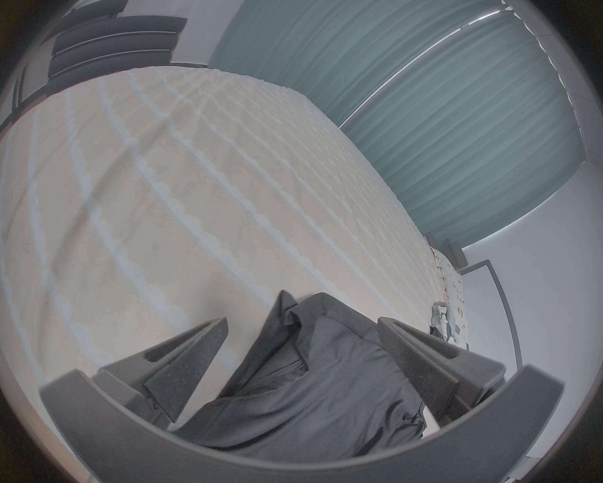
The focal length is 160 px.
Prompt: whats closer to the camera the spot at pixel (x=216, y=363) or the spot at pixel (x=354, y=188)
Response: spot at pixel (x=216, y=363)

Prompt: How far is the spot at pixel (x=355, y=143) from me, looking through this camera in cm?
Response: 121.0

Prompt: Guess how far the spot at pixel (x=418, y=315) is from the lens. In cm, please.
Response: 43.4

Prompt: From the camera, how far is the spot at pixel (x=380, y=266) in cm?
Response: 38.8

